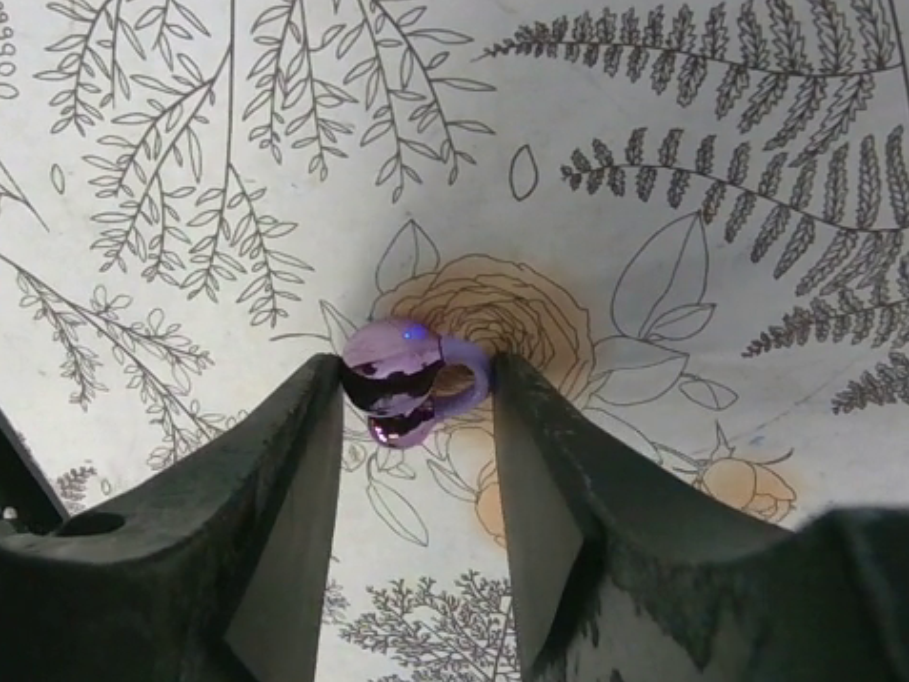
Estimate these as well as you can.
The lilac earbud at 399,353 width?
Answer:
roughly 2.2 cm
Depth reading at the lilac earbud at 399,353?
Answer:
roughly 14.0 cm
